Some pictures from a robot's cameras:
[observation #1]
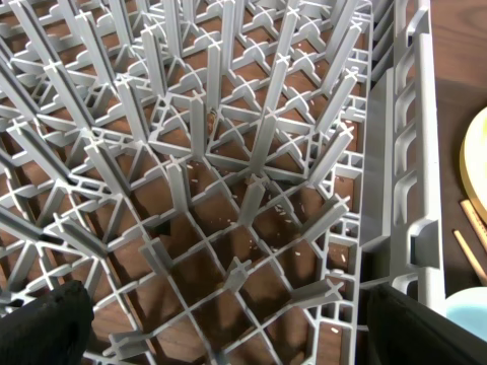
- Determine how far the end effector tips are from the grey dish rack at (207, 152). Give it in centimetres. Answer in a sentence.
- The grey dish rack at (207, 152) lies roughly 21.7 cm from the fingertips.
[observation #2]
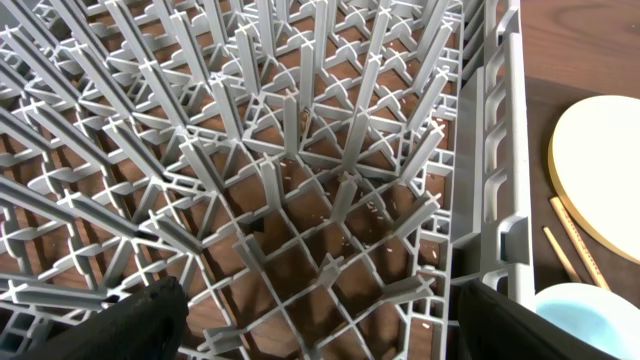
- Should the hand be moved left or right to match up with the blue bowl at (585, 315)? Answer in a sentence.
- To line up with the blue bowl at (585, 315), the gripper must shift right.
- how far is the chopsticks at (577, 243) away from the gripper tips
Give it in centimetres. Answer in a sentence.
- Measured from the fingertips, the chopsticks at (577, 243) are 29.9 cm away.
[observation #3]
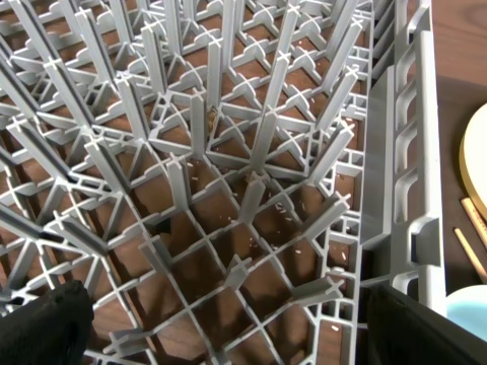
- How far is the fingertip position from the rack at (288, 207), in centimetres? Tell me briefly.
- Distance from the fingertips to the rack at (288, 207): 19.4 cm.
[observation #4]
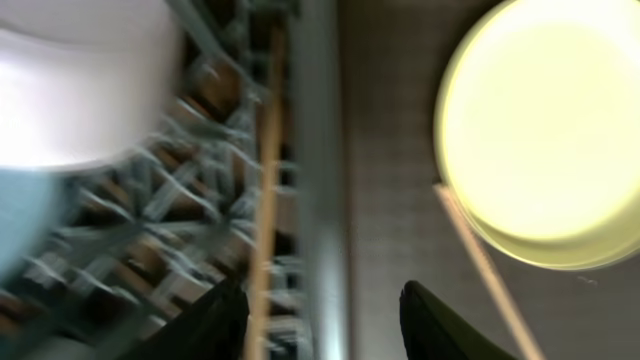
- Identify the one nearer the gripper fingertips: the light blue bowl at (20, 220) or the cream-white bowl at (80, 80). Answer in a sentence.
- Of the light blue bowl at (20, 220) and the cream-white bowl at (80, 80), the one closer to the gripper's fingertips is the cream-white bowl.
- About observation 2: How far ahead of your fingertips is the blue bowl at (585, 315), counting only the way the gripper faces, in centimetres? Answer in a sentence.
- The axial distance from the jaws to the blue bowl at (585, 315) is 9.6 cm.
